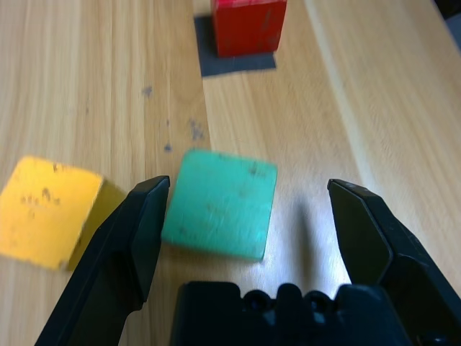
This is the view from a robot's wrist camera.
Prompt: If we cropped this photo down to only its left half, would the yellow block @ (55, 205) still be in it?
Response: Yes

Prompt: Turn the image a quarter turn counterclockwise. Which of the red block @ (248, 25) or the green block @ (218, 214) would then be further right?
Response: The green block

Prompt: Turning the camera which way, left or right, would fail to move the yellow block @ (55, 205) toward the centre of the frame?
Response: Right

